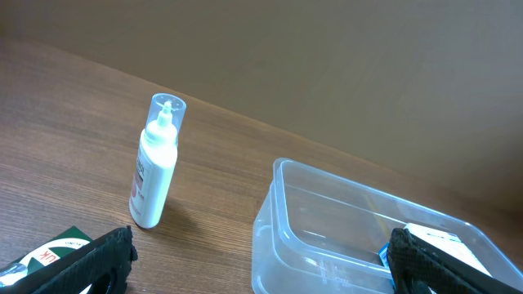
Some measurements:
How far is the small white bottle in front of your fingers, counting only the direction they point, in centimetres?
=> 13.6 cm
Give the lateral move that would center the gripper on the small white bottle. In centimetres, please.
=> Left by 9.3 cm
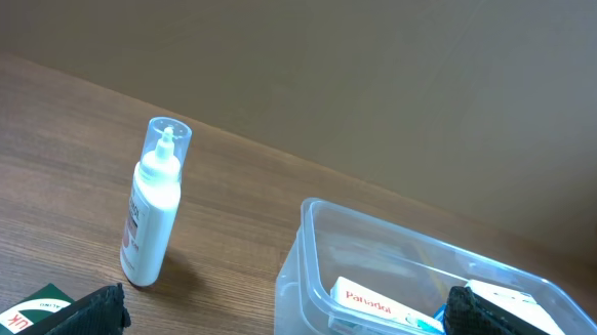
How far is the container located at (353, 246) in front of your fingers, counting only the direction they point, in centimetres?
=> 21.1 cm
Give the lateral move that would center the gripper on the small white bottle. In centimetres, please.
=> Left by 9.3 cm
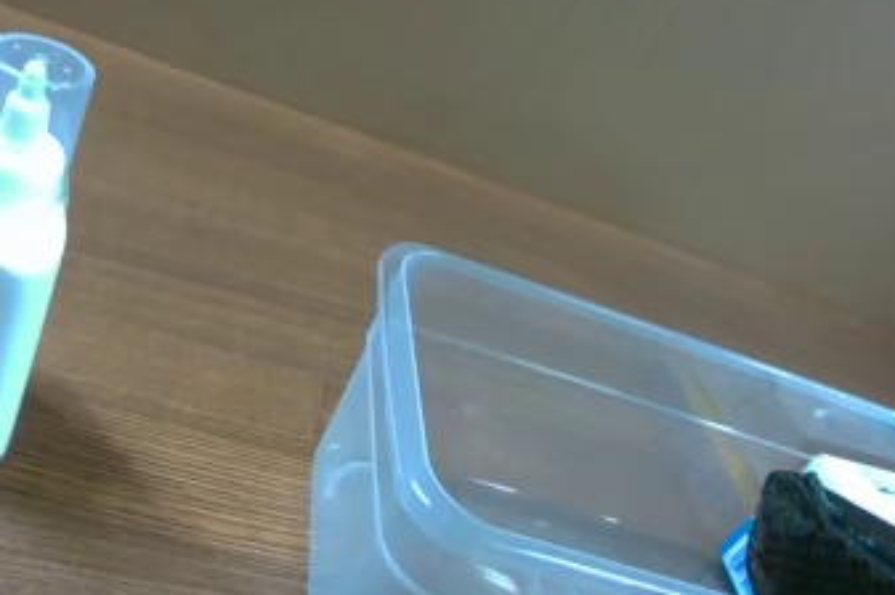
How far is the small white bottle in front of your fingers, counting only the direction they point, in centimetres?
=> 13.6 cm
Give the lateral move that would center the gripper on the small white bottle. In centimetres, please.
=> Left by 9.3 cm
